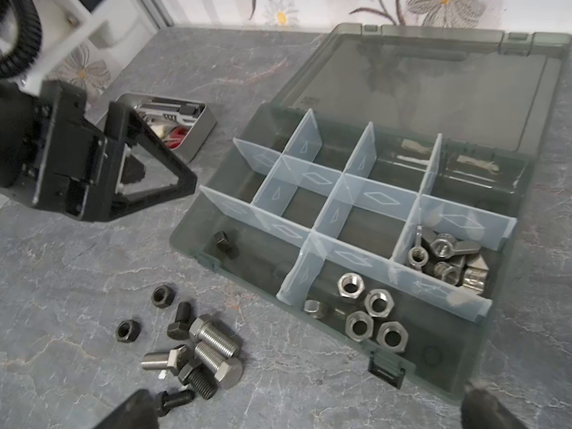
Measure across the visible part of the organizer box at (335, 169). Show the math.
Real size ≈ 29.0 cm
Edges: (232, 140), (518, 221)
Apparent size = sqrt((518 - 232)^2 + (221 - 140)^2) = 297 px
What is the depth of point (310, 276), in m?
0.31
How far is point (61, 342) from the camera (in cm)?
38.7
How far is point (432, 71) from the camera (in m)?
0.42
